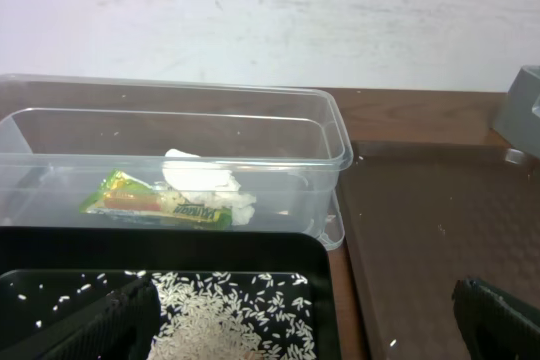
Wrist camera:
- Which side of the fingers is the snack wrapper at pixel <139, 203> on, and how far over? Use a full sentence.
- The off-center distance of the snack wrapper at pixel <139, 203> from the gripper centerline is 0.130m to the left.
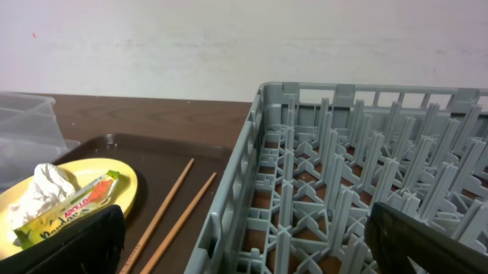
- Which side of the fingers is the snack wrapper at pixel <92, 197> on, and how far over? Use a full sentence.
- The off-center distance of the snack wrapper at pixel <92, 197> from the gripper centerline is 0.201m to the left.
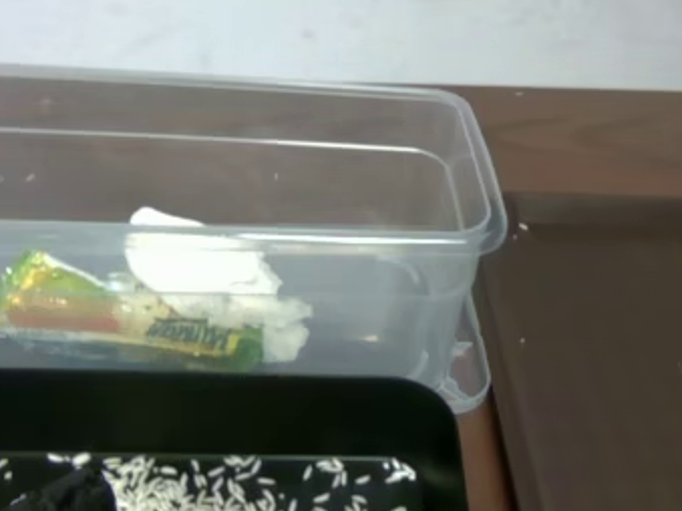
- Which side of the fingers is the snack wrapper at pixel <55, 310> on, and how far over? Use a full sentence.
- The off-center distance of the snack wrapper at pixel <55, 310> from the gripper centerline is 0.137m to the left.
